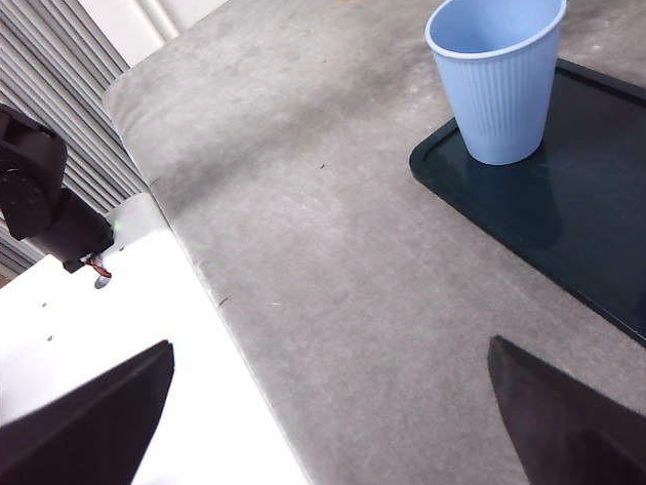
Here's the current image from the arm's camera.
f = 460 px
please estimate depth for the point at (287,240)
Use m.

It's roughly 0.404 m from the lens.

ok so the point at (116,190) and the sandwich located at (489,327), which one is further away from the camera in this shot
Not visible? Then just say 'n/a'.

n/a

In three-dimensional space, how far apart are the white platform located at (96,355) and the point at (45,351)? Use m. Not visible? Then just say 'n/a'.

I'd say 0.067 m.

